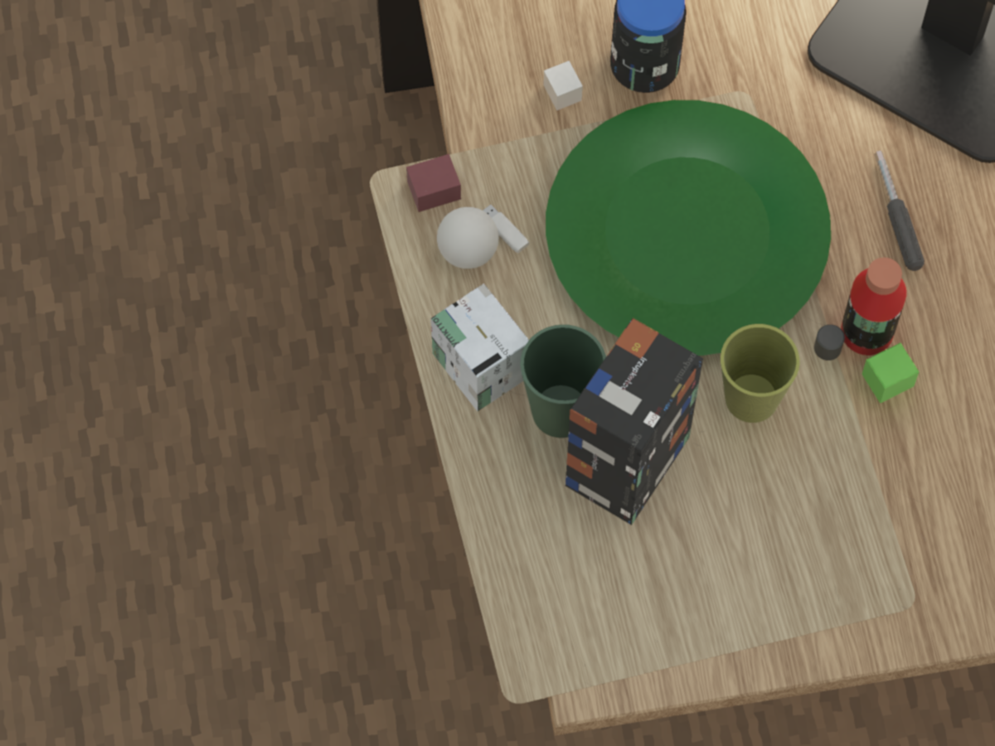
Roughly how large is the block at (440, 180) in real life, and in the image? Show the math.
Actual size ≈ 4.5 cm
Opposite edges: (410, 190), (457, 175)
Apparent size = √((457 - 410)² + (190 - 175)²) = 49 px
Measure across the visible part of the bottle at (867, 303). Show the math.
Actual size ≈ 4.8 cm
Opposite edges: (848, 298), (900, 314)
Apparent size = √((900 - 848)² + (314 - 298)²) = 54 px
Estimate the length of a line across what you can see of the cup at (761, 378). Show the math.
Actual size ≈ 8.9 cm
Opposite edges: (755, 324), (766, 418)
Apparent size = √((766 - 755)² + (418 - 324)²) = 95 px
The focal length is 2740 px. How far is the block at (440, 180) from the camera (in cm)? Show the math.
Depth = focal length · actual size / apparent size = 2740 · 4.5 / 49 = 251.6 cm
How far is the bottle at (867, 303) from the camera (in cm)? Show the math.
Depth = focal length · actual size / apparent size = 2740 · 4.8 / 54 = 243.6 cm
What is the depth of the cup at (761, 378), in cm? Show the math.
Depth = focal length · actual size / apparent size = 2740 · 8.9 / 95 = 256.7 cm
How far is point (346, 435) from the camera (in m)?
3.352
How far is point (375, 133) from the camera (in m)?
3.519
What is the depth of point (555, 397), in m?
2.480
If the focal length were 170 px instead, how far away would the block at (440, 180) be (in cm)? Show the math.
Depth = focal length · actual size / apparent size = 170 · 4.5 / 49 = 15.6 cm
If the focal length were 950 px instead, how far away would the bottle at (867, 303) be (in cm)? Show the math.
Depth = focal length · actual size / apparent size = 950 · 4.8 / 54 = 84.4 cm
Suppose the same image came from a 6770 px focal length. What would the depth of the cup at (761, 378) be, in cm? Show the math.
Depth = focal length · actual size / apparent size = 6770 · 8.9 / 95 = 634.2 cm
